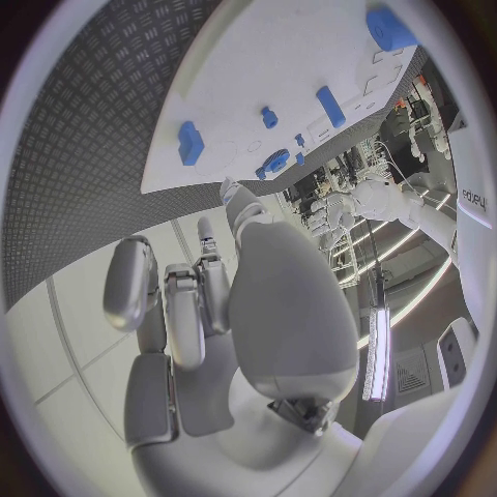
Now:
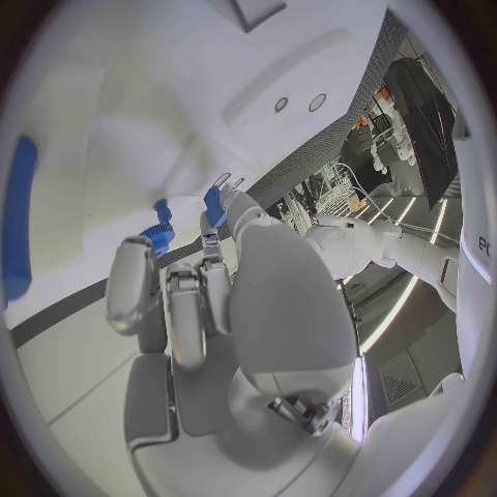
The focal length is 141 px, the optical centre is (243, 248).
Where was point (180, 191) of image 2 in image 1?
[308, 132]
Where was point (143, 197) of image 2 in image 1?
[300, 127]
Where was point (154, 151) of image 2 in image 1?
[319, 111]
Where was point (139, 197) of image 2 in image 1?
[300, 126]
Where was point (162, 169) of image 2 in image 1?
[314, 118]
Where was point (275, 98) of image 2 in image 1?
[357, 104]
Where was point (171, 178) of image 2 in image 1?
[312, 124]
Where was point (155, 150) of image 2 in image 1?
[320, 110]
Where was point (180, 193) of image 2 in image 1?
[307, 133]
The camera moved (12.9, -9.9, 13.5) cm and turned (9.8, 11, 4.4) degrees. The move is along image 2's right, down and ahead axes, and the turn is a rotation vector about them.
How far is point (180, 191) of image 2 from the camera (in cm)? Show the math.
Match in image 1: (308, 132)
Lens distortion: too large to triangulate
Depth by eye: about 12.8 cm
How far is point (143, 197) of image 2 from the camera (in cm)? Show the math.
Match in image 1: (300, 127)
Lens distortion: too large to triangulate
Depth by eye: about 9.8 cm
